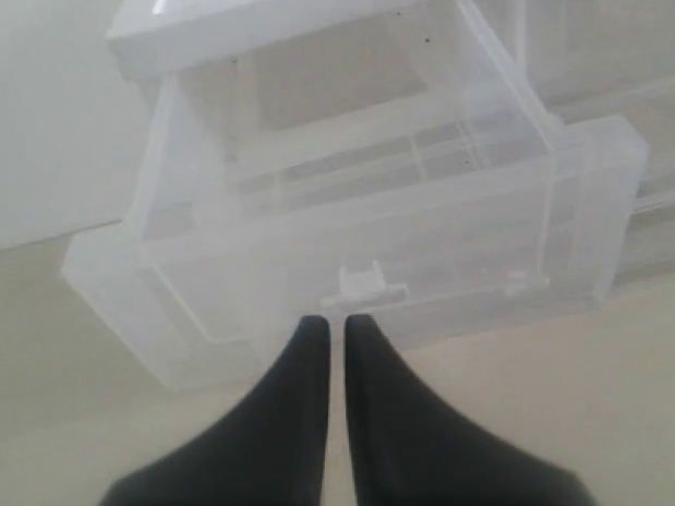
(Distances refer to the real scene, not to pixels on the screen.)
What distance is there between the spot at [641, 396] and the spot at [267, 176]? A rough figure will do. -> approx. 245mm
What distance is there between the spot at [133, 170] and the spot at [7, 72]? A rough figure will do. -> approx. 137mm
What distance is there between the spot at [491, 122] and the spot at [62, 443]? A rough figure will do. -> approx. 350mm
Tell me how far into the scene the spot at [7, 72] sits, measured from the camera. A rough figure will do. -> approx. 475mm
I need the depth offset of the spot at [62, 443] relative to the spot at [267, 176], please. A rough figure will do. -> approx. 92mm
